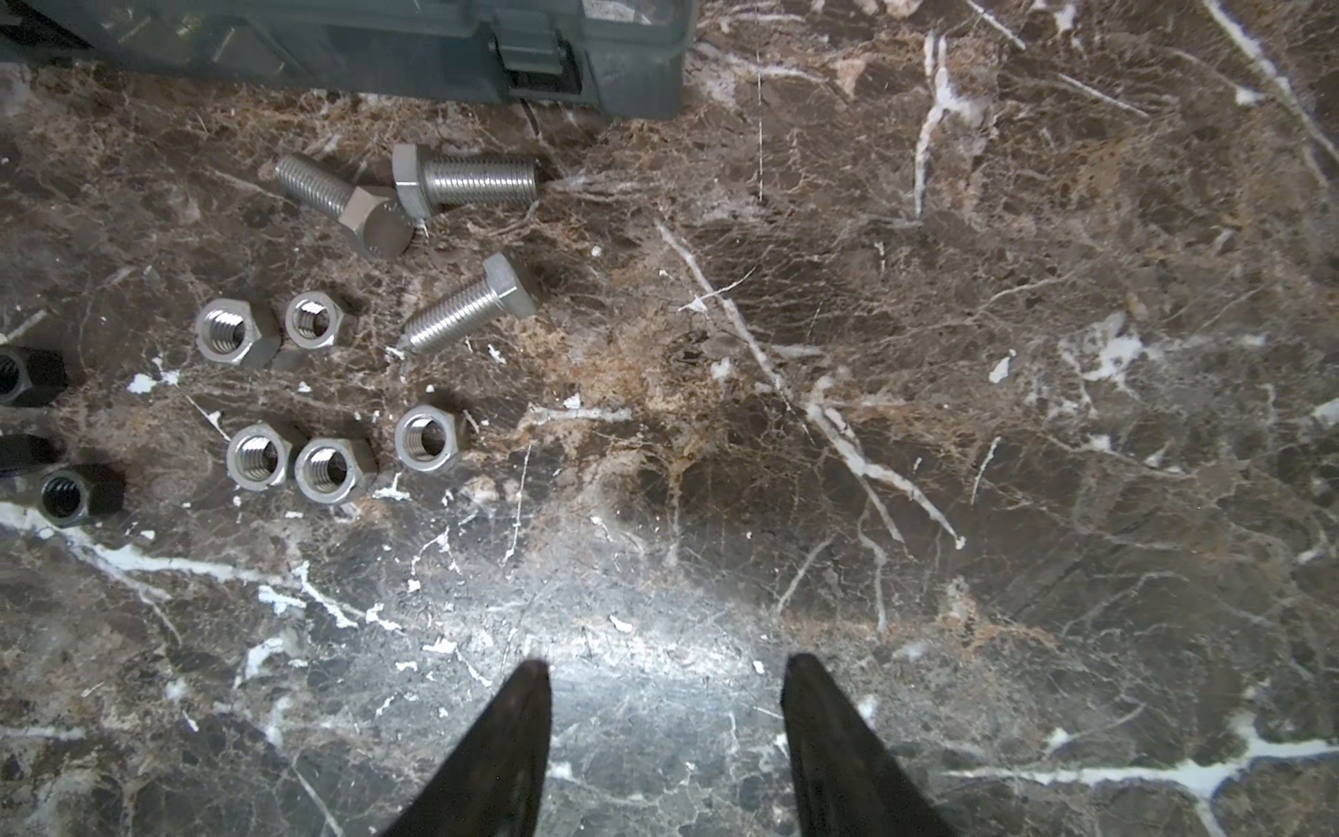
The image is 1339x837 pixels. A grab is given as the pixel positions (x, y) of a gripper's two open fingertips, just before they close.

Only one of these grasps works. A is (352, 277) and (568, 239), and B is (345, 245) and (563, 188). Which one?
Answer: B

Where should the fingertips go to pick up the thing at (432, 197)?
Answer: [[351, 255], [557, 178]]

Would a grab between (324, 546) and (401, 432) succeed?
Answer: No

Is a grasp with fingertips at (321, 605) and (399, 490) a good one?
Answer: No

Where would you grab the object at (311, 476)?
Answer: [[301, 519], [324, 402]]

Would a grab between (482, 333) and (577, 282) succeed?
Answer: Yes

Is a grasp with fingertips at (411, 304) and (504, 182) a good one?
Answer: No

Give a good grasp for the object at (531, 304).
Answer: [[487, 318], [561, 270]]

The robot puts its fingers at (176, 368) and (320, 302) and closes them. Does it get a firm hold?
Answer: No

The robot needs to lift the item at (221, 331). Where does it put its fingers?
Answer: [[239, 395], [261, 277]]

